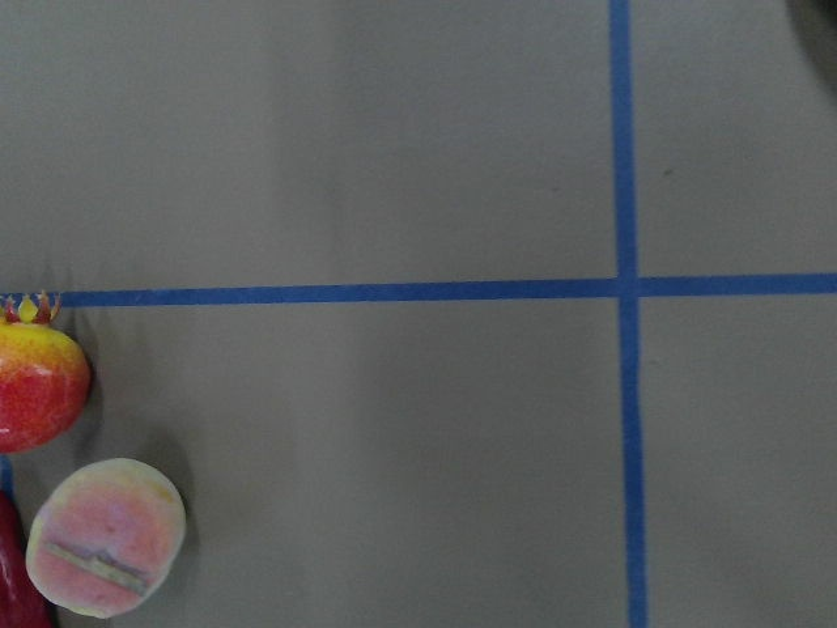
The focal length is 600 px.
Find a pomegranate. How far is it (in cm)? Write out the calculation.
Position in the image: (41, 387)
Edge pixels: (46, 295), (46, 441)
Apparent span = 441 - 295 = 146 px
True span ≈ 9.4 cm
Distance = focal length · true span / apparent span = 600 · 9.4 / 146 = 38.6 cm
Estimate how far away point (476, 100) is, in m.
0.325
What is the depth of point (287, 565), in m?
0.366
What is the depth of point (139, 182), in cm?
37.5
